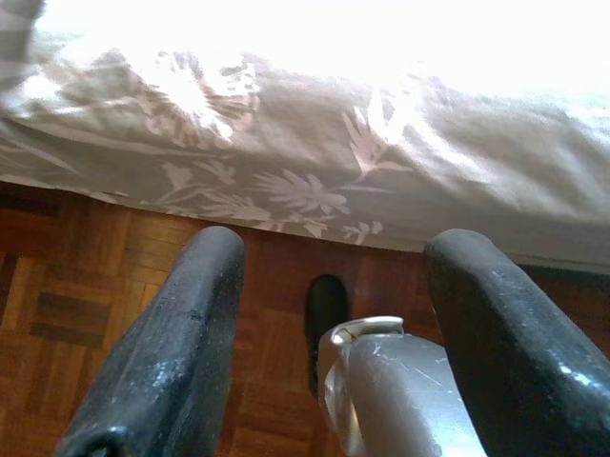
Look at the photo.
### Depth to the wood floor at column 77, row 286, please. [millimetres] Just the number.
687

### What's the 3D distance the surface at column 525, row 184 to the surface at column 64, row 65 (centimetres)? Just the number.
32.3

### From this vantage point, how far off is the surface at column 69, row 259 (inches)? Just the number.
27.2

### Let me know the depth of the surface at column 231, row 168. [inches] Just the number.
11.5

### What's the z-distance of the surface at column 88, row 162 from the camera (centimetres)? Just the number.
30.5

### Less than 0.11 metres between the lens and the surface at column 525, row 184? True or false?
False.

